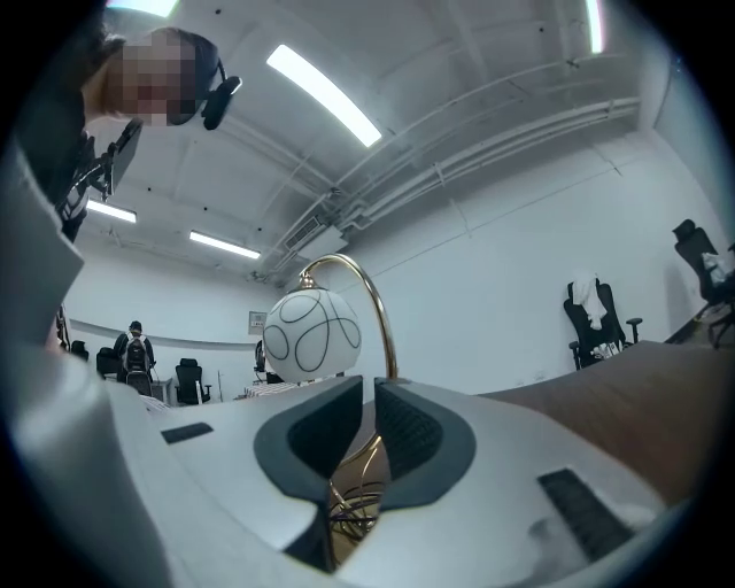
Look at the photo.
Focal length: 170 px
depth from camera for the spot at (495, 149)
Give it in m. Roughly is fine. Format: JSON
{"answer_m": 1.3}
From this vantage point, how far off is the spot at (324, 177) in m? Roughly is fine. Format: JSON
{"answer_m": 2.1}
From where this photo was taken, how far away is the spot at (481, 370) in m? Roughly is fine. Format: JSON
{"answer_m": 1.6}
